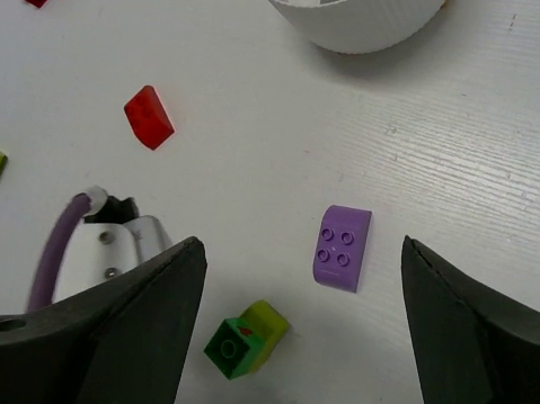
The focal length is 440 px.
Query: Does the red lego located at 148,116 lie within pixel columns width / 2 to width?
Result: no
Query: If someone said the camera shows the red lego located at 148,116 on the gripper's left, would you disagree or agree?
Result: agree
